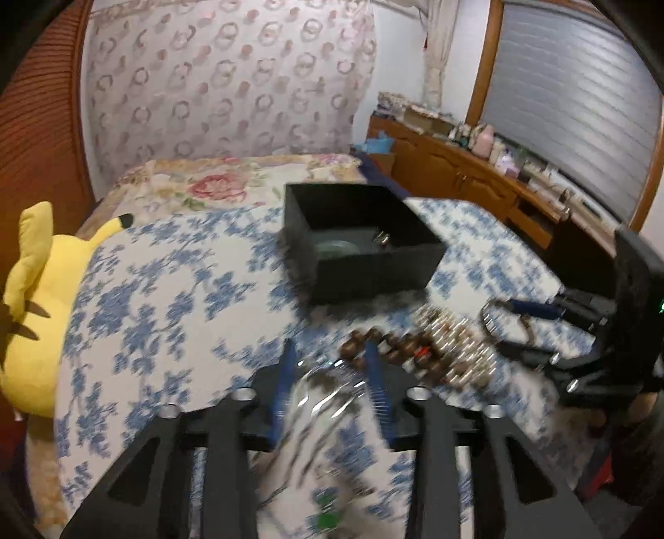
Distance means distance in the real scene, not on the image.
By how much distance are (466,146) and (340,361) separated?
194.9 centimetres

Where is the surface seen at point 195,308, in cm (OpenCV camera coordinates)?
(-11.6, 2.2, 19.6)

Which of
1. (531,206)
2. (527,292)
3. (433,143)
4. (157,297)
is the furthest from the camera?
(433,143)

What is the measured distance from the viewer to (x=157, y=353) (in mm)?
159

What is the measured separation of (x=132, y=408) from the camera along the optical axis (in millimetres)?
123

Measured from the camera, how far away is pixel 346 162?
52.16 inches

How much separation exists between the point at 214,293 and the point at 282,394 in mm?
159

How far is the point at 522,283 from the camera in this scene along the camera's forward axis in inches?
11.90

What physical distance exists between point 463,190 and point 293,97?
1448 millimetres

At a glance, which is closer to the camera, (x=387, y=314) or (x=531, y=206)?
(x=387, y=314)

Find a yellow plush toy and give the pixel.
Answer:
[33,311]

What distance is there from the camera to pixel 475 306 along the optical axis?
25.1cm

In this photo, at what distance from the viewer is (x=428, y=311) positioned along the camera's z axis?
0.744ft

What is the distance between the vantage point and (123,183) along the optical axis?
82.6cm

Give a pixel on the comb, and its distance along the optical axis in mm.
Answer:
[328, 394], 165 mm

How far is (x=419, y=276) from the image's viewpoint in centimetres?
23.9

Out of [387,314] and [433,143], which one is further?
[433,143]

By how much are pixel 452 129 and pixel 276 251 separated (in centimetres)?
192.8

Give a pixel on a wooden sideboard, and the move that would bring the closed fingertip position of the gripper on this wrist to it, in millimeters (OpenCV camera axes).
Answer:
(477,173), offset (859, -673, 1096)

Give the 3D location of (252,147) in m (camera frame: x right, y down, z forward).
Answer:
(-0.639, -1.091, 1.786)
